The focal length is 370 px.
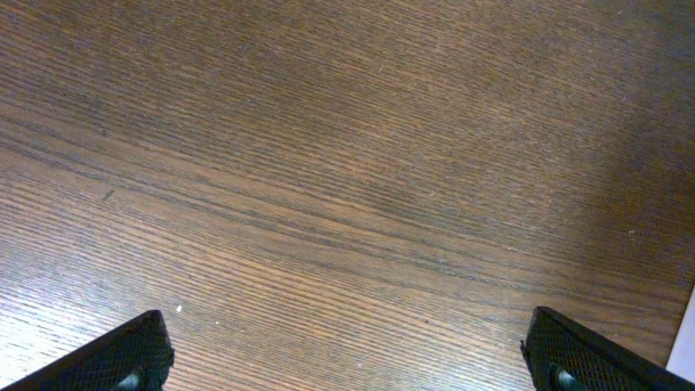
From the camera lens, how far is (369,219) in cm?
16.7

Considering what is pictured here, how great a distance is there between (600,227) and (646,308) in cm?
4.5

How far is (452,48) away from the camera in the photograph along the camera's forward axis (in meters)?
0.168

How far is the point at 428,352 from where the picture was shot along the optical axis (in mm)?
168

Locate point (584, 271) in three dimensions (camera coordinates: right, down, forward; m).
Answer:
(0.111, 0.036, 0.170)

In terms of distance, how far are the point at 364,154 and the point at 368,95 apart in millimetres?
27

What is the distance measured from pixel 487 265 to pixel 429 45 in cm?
10.4

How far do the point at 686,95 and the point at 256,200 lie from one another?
0.677 ft

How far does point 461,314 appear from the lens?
0.169 meters

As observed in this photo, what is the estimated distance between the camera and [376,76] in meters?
0.167

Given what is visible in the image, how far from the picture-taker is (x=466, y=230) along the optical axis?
0.553 feet

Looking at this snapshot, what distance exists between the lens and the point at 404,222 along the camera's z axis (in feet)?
0.550

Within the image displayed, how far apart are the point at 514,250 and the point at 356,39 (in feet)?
0.394

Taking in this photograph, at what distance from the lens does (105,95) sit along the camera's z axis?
16.4 centimetres

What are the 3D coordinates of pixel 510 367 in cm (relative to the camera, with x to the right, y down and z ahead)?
(7.6, 8.0, 16.9)

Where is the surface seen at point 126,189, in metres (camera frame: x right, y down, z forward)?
(-0.098, -0.003, 0.164)

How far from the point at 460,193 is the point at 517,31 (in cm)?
7.9

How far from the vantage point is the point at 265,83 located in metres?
0.166
